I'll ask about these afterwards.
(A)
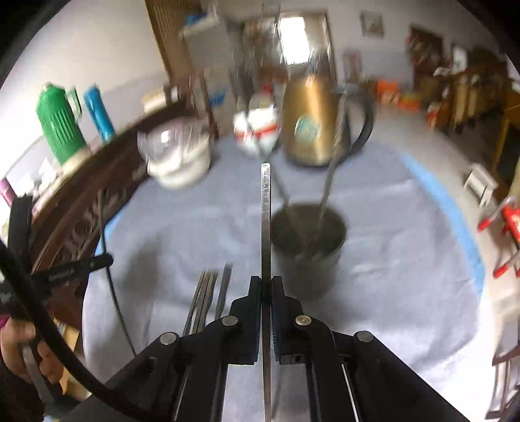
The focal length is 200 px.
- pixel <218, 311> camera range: 10 inches.
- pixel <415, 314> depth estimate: 7 inches.
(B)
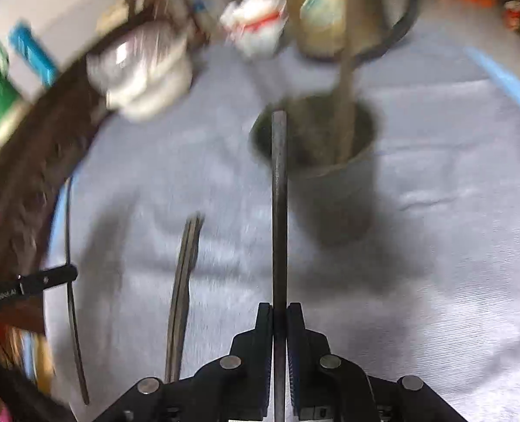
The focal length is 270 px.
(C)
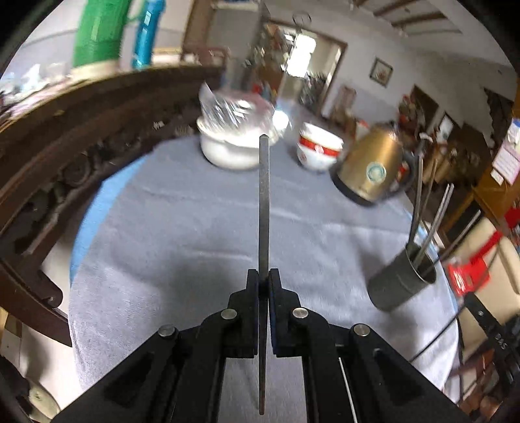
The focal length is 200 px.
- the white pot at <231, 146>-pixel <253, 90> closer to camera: The white pot at <231, 146>.
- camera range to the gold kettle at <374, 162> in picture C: 15 inches.
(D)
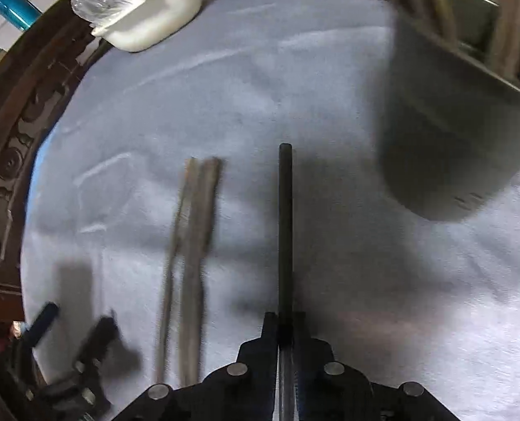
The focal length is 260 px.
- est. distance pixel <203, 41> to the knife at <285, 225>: 10 inches.
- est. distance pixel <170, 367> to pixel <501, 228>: 9 inches.
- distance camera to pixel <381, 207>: 5 inches.
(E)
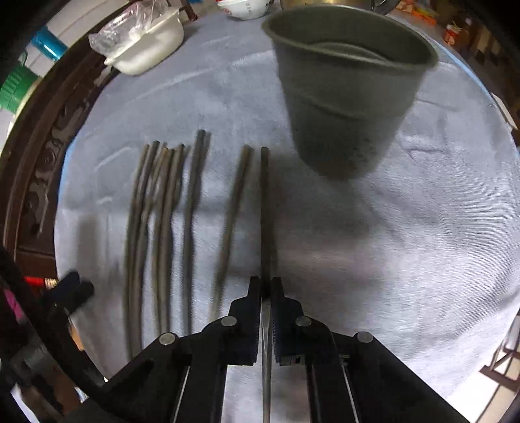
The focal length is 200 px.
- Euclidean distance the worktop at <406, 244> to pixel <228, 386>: 6 inches.
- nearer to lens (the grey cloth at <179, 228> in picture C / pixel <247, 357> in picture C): Pixel <247, 357> in picture C.
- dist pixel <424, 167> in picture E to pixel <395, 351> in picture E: 5 inches.
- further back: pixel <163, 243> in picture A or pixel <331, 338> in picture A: Pixel <163, 243> in picture A.
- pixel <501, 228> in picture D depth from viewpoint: 4 inches.
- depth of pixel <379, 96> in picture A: 106 inches.
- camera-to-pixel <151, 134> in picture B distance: 17 inches.
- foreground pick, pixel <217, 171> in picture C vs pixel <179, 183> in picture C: Pixel <179, 183> in picture C.
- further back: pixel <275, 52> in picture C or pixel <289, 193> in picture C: Pixel <275, 52> in picture C.
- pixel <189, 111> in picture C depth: 22 inches.
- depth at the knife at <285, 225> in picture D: 5 inches.
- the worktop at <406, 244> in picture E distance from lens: 4 inches.
